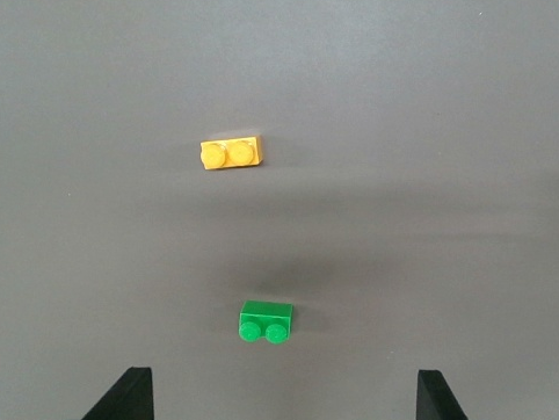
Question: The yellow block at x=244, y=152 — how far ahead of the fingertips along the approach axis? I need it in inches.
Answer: 13.9

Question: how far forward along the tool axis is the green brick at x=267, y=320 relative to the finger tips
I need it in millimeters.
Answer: 381

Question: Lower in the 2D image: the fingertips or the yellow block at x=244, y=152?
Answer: the fingertips

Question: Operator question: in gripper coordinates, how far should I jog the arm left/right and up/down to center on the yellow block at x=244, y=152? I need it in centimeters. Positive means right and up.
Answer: [-7.1, 9.7]

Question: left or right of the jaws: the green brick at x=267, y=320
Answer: left

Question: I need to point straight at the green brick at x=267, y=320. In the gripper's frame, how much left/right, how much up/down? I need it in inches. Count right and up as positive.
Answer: [-2.0, -4.2]

